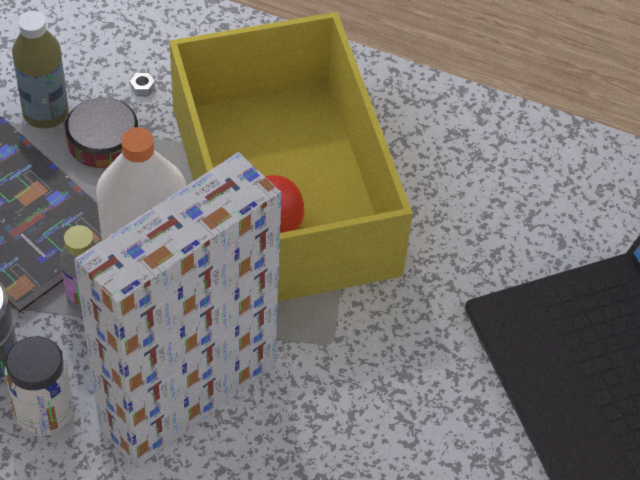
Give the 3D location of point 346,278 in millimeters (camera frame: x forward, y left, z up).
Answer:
(1765, -29, -43)

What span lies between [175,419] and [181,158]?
1.228 ft

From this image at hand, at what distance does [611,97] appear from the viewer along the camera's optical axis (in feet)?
9.866

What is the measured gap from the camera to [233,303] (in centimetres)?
154.6

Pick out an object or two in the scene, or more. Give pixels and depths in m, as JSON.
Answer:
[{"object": "box", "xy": [182, 307], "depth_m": 1.478}, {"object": "nut", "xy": [142, 89], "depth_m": 1.922}]

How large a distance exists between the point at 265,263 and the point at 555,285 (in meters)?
0.401

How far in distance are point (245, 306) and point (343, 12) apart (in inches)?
63.87

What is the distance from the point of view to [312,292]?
177.0cm

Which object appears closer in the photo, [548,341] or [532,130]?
[548,341]

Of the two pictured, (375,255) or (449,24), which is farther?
(449,24)

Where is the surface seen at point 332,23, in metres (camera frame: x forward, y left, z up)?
(1.864, -0.015, 0.253)

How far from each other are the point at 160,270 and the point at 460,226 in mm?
529

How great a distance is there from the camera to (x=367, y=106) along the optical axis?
1.779 m

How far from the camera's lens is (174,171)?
154.9 centimetres

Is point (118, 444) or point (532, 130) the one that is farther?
point (532, 130)

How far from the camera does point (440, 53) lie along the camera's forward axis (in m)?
3.054

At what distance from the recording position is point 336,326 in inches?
69.02

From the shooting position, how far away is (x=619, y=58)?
306.5cm
